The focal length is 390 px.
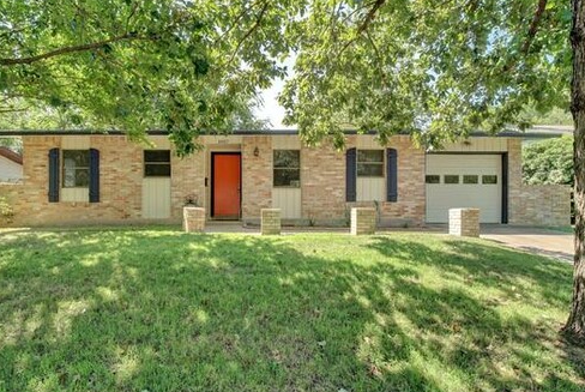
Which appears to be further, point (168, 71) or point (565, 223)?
point (565, 223)

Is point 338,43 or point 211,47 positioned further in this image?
point 338,43

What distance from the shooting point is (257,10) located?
17.4 ft

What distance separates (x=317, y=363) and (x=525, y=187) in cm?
1259

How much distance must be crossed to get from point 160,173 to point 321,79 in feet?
23.3

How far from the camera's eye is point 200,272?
486 cm

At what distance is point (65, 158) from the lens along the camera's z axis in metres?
11.7

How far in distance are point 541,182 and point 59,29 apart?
16.4 meters

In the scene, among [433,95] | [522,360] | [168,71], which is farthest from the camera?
[433,95]

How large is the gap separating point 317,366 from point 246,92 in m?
4.38

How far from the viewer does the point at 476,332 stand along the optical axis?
3.78 metres

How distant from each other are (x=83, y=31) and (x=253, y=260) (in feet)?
11.1

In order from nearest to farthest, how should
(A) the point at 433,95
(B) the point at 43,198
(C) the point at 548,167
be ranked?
(A) the point at 433,95 → (B) the point at 43,198 → (C) the point at 548,167

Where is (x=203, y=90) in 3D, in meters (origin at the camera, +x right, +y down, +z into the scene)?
(-1.27, -1.48, 5.50)

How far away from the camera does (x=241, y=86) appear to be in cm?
605

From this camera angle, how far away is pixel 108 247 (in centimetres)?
609

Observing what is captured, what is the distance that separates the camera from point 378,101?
24.5 ft

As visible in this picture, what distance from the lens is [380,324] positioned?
381cm

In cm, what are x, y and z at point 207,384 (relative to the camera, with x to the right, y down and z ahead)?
(-63, 138, 282)

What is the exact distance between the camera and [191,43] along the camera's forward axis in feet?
11.8

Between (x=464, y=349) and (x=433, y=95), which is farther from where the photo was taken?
(x=433, y=95)

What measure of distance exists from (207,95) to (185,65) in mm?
1596

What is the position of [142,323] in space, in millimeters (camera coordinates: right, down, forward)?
(-1410, 1187, 3553)
